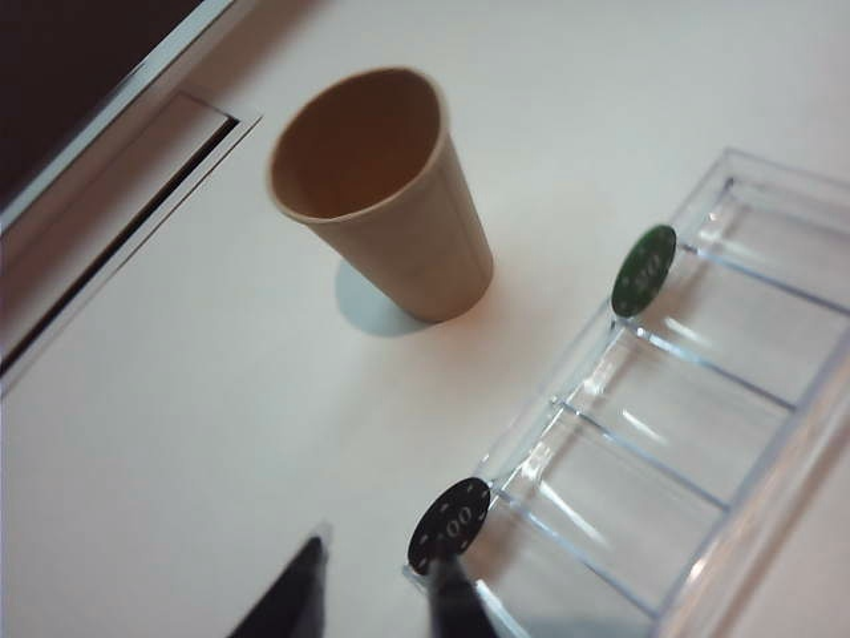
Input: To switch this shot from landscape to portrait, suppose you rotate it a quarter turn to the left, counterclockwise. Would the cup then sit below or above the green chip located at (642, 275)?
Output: below
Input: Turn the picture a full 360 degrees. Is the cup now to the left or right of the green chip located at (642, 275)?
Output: left
